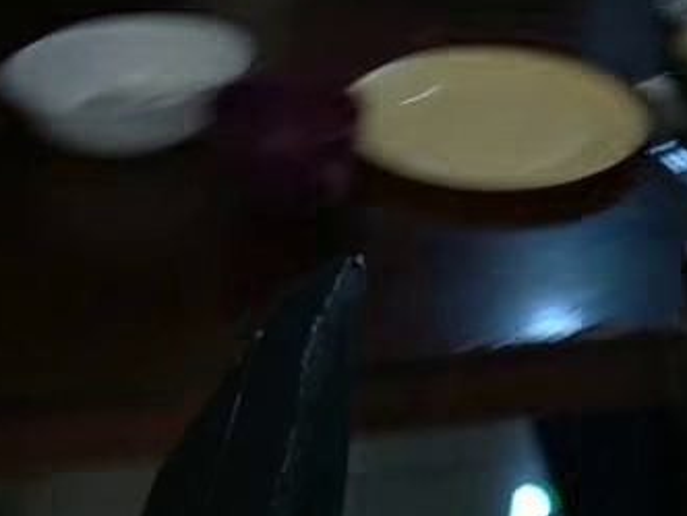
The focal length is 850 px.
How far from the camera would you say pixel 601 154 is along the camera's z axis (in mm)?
505

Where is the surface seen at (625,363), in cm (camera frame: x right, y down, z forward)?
(13.9, 5.3, 41.0)

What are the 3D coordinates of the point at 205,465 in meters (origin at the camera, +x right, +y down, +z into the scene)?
(-0.012, 0.018, 0.078)

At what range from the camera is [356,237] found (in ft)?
1.512

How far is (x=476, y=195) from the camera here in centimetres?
49.1

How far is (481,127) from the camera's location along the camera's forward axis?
1.814ft

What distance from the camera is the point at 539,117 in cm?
56.4

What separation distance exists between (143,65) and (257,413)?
0.554 meters

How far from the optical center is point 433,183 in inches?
19.67

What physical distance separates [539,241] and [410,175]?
9.0 cm

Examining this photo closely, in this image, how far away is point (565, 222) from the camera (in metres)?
0.470

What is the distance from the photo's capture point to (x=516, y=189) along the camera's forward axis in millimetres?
492

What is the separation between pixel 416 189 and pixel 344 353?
0.408m

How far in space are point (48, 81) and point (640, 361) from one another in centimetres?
40.0

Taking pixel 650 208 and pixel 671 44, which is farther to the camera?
pixel 671 44

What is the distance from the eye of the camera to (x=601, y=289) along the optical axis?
1.391 ft

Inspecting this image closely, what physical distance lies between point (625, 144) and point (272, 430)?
47.5 cm

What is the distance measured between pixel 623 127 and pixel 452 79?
0.447 ft

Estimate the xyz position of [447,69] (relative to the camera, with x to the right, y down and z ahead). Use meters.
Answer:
(0.076, -0.139, 0.612)
